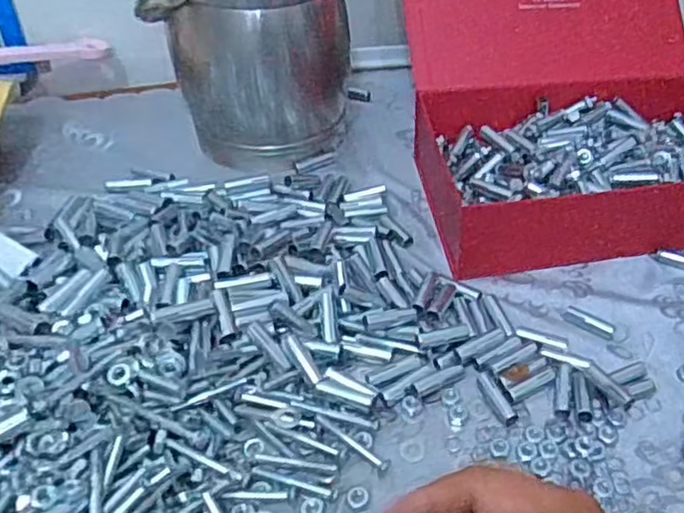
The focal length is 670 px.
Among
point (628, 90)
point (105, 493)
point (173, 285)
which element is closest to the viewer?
point (105, 493)

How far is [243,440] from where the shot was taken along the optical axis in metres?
0.443

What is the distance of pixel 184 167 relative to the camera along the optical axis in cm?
67.6

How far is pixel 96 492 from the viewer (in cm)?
39.9

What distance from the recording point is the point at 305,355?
470 mm

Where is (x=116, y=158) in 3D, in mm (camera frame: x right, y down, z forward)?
(-209, -96, 694)

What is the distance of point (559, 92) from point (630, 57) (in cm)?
9.0

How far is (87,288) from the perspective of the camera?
50.6cm

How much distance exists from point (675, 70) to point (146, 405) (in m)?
0.561

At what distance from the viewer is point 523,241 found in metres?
0.544

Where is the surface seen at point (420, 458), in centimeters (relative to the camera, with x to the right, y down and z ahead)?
(5.1, 12.6, 43.0)

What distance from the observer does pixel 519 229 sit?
0.541 meters

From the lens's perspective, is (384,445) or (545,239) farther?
(545,239)

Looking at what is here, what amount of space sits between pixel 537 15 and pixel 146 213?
41.1cm

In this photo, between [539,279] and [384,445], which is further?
[539,279]

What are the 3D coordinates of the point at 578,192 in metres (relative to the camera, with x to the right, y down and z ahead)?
(0.197, -0.053, 0.532)

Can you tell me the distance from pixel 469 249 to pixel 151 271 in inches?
9.39

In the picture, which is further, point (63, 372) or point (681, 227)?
point (681, 227)

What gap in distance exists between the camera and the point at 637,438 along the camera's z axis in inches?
16.68

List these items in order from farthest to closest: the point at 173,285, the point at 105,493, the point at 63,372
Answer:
the point at 173,285, the point at 63,372, the point at 105,493

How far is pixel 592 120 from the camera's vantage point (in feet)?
1.994

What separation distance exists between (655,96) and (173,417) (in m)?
0.527

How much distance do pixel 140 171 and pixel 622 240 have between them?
17.64 inches
